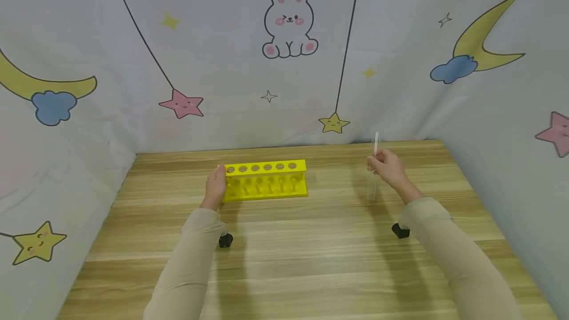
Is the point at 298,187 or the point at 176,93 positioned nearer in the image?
the point at 176,93

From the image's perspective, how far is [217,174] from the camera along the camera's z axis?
545mm

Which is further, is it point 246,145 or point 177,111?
point 246,145

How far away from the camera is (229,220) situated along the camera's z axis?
0.565 metres

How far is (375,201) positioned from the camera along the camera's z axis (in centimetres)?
59.4

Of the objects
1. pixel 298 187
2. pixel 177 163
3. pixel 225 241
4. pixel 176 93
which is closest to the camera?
pixel 225 241

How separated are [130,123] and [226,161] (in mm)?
286

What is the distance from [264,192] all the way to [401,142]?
0.486 meters

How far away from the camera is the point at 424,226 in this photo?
0.377 metres

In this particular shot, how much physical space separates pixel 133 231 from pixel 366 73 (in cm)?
71.8

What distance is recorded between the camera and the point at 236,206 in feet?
1.923

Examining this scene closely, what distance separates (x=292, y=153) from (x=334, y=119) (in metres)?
0.177

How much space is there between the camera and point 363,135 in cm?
69.1

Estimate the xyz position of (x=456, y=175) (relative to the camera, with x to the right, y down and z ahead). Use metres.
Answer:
(0.488, 0.050, 0.630)

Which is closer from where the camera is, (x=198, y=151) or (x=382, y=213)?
(x=382, y=213)

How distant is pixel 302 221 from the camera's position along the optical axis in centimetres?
56.0

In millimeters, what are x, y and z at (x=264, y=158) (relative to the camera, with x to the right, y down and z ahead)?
(-76, -5, 682)

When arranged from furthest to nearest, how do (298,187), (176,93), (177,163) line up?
1. (177,163)
2. (298,187)
3. (176,93)

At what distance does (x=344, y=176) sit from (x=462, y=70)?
0.399 m

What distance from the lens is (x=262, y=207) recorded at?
1.914ft

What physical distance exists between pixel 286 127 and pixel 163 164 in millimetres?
404

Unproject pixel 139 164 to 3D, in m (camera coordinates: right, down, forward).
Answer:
(-0.465, 0.016, 0.681)

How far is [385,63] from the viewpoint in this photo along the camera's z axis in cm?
49.0
